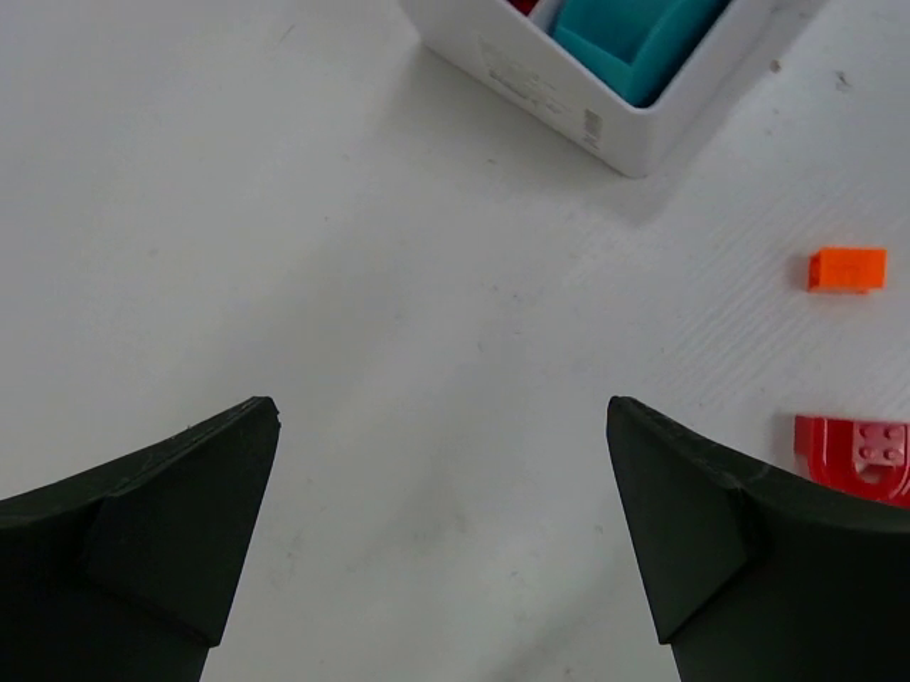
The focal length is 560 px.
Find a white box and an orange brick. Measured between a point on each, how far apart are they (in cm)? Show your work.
White box: pixel (485, 36), depth ≈ 21.4 cm
Orange brick: pixel (839, 270), depth ≈ 21.9 cm
Difference in the image plane ≈ 16.8 cm
Depth difference = 21.9 − 21.4 = 0.5 cm
Distance = √(difference in the image plane² + depth difference²) = √(16.8² + 0.5²) = 16.8 cm
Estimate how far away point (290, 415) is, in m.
0.297
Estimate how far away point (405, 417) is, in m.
0.279
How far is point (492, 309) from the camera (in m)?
0.271
